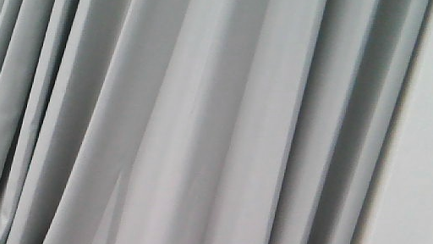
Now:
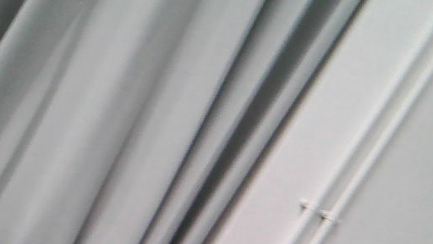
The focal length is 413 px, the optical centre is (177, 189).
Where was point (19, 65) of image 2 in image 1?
[73, 237]
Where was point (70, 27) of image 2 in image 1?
[116, 189]
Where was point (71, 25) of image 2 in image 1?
[116, 187]
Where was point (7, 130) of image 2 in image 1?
out of view
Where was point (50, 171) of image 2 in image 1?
out of view
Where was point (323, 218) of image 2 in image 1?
out of view
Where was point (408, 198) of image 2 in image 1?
out of view
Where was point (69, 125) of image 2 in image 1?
out of view
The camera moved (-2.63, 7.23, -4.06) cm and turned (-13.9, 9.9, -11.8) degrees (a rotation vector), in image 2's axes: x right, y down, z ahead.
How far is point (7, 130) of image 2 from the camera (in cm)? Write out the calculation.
In image 1: out of view, so can't triangulate
Estimated depth ≈ 74.4 cm
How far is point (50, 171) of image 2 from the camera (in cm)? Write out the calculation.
In image 1: out of view, so can't triangulate
Estimated depth ≈ 74.4 cm
